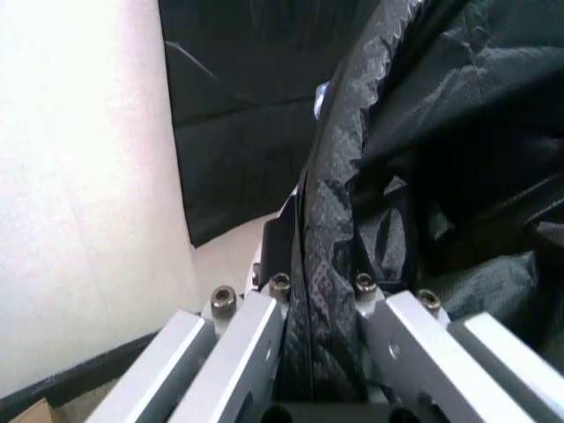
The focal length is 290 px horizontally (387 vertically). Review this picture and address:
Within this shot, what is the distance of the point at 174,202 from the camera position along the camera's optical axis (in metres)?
0.344

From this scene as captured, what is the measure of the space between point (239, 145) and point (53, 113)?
17.0 cm

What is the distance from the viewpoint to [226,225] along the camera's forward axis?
0.358 m

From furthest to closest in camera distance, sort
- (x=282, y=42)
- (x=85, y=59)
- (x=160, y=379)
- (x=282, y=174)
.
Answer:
(x=282, y=174) → (x=282, y=42) → (x=85, y=59) → (x=160, y=379)

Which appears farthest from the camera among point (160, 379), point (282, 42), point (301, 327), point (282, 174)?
point (282, 174)

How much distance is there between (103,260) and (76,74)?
0.161 metres

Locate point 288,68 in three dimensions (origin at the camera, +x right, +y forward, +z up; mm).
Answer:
(9, 311, 120)

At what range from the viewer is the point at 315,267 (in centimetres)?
9.4

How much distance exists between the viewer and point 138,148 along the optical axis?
29.5 centimetres

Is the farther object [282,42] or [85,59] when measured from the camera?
[282,42]

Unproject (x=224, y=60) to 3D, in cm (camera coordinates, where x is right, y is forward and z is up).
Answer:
(-5.4, 27.4, 11.2)

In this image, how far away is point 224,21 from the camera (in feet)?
0.853

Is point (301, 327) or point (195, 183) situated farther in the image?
point (195, 183)

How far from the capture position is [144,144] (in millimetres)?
296

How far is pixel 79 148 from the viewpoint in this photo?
0.268 metres

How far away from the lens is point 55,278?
31.3cm

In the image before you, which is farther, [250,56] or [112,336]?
[112,336]

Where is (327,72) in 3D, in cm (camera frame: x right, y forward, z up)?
(5.6, 33.6, 12.6)

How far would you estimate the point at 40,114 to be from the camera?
0.243m

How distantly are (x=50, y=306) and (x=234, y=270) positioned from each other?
0.757ft

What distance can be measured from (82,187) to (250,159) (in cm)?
17.5

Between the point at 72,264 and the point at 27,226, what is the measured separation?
5.4cm

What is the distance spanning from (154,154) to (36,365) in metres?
0.269
